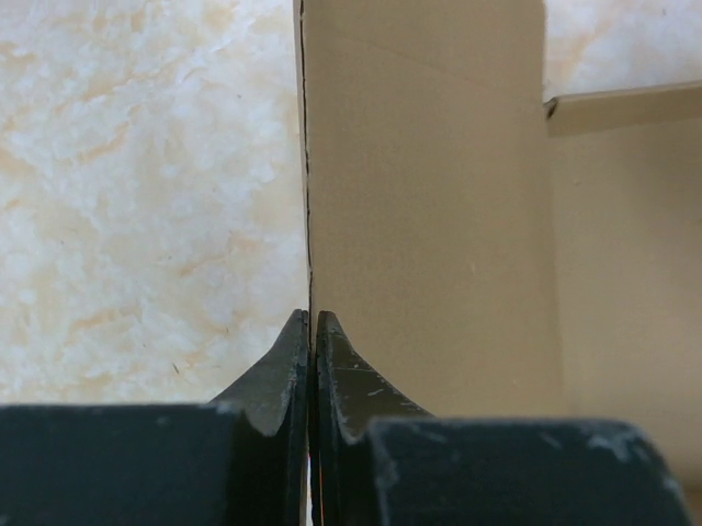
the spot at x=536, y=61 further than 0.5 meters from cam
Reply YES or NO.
NO
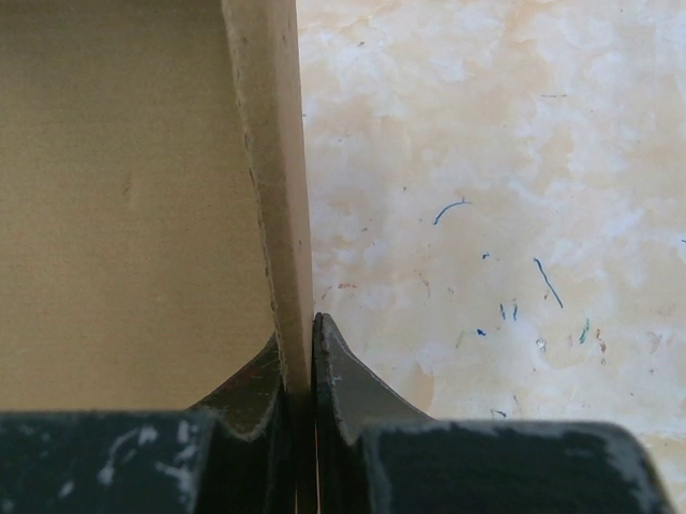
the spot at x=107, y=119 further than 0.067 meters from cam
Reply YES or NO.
YES
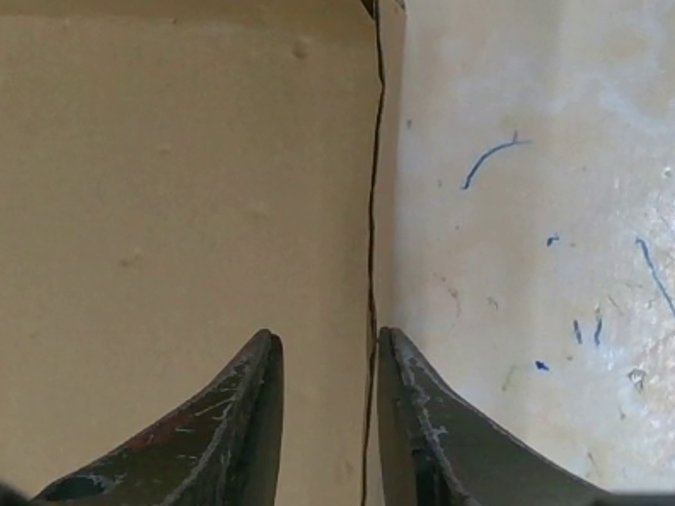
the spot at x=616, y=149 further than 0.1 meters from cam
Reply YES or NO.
YES
